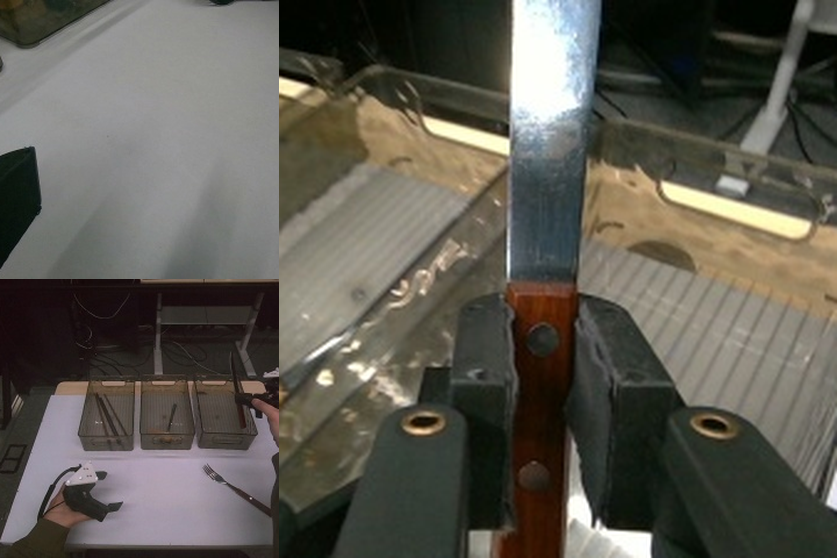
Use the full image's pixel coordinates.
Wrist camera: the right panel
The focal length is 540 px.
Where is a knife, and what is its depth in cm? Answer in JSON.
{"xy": [552, 150], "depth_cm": 8.9}
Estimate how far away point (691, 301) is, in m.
0.30
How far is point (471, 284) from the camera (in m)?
0.26
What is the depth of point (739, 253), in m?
0.30
